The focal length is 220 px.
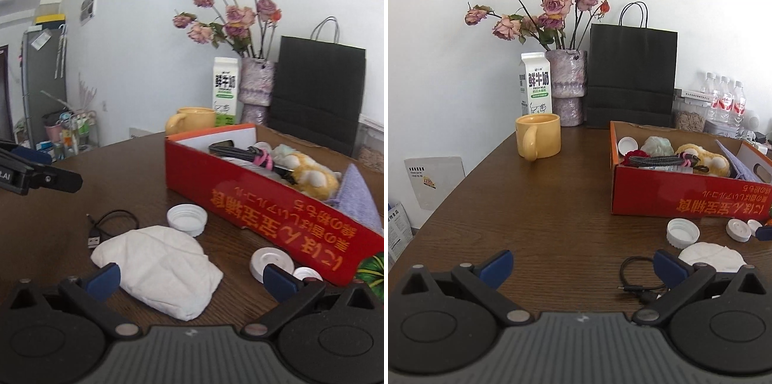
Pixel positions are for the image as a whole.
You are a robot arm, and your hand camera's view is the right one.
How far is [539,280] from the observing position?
0.661 feet

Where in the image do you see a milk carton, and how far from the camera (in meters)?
[535,85], 0.542 meters

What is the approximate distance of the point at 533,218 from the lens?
0.283 metres

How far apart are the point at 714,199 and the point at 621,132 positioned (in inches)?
9.93

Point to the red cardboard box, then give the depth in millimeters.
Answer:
(703,198), 255 millimeters

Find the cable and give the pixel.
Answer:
[640, 275]

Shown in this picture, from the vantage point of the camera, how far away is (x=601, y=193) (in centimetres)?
33.3

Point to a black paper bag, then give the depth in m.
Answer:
(632,77), 0.560 m

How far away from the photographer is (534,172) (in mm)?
394

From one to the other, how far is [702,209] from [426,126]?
1.074 metres

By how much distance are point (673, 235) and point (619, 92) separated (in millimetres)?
490

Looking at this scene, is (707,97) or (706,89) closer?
(707,97)

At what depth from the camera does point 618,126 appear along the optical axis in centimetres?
44.0

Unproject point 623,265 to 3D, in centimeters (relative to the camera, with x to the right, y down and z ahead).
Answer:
(4.5, 7.5, 21.7)

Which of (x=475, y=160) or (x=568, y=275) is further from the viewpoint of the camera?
(x=475, y=160)

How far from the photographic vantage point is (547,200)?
319 millimetres

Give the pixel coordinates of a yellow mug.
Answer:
(539,139)

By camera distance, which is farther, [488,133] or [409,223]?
[409,223]

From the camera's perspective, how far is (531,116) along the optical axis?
475 mm

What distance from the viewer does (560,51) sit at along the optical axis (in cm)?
52.3

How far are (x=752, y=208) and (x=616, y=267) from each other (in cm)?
22.9

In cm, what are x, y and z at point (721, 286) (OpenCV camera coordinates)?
(5.9, 3.9, 7.2)
